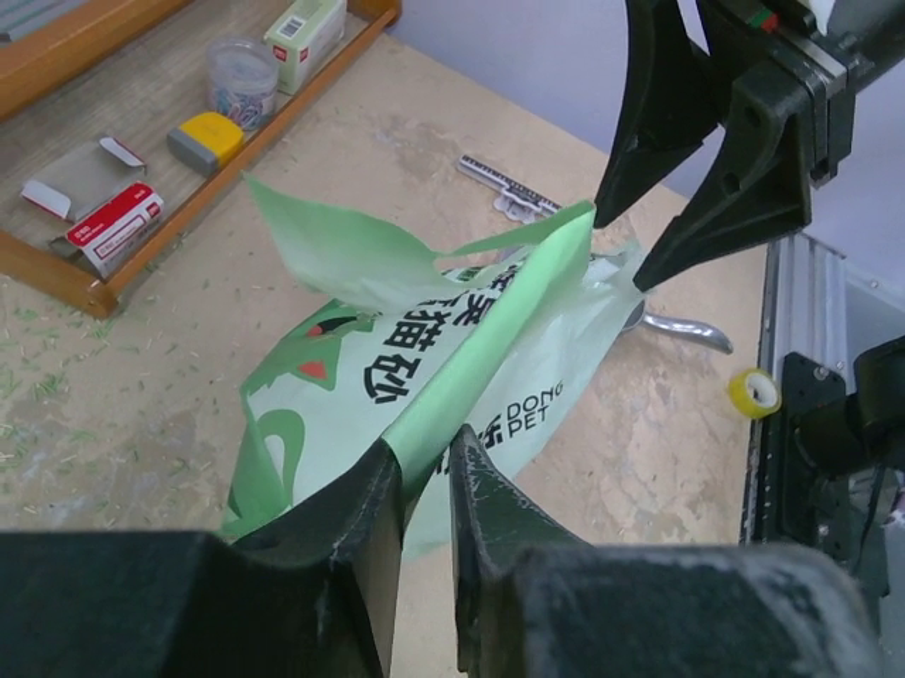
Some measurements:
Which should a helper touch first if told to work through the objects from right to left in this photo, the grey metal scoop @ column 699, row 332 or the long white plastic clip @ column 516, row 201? The grey metal scoop
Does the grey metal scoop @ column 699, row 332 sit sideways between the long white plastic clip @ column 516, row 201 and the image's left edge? No
